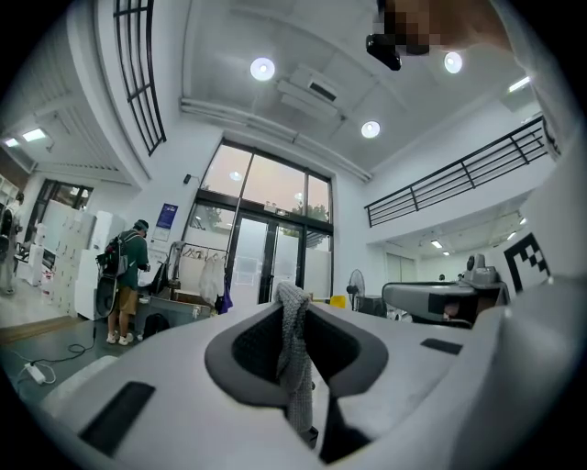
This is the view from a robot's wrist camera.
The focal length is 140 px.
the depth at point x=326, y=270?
Approx. 3.46 metres

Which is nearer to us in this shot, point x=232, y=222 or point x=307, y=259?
Point x=232, y=222

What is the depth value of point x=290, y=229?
Approx. 3.30 metres

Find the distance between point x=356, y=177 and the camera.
Approx. 4.62 metres

